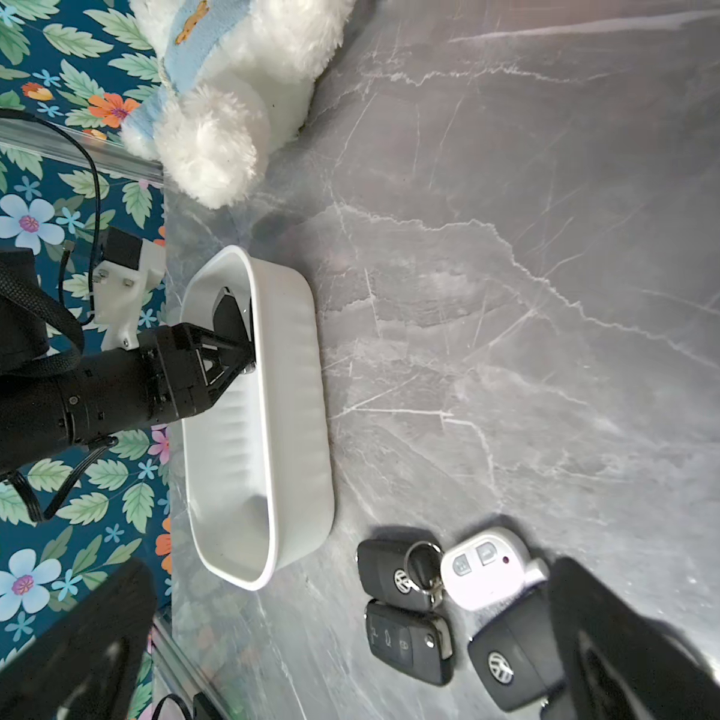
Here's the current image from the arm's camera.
> If the end effector should aim straight at the white plush bear, what in-plane move is needed?
66 mm to the left / 138 mm up.
> Under 70 mm from my fingertips to the black flip key @ column 514, row 653? True or false?
False.
> sideways + vertical offset from gripper axis to the black car key @ column 410, row 641
44 mm to the right / 162 mm down.
> Along the gripper's pointing direction, how far is the fingertip plane from the black car key @ column 410, row 641?
80 mm.
> how far ahead along the gripper direction is the white plush bear
288 mm.
